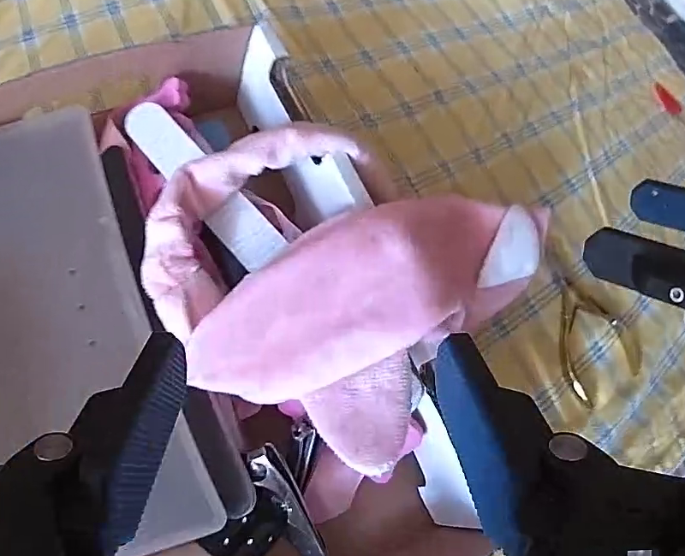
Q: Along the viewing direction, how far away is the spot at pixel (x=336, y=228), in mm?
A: 189 millimeters.
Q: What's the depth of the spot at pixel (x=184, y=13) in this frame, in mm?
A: 289 millimeters.
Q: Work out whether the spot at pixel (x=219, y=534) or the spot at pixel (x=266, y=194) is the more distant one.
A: The spot at pixel (x=266, y=194).
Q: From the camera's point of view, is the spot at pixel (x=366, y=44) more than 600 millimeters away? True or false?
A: False.
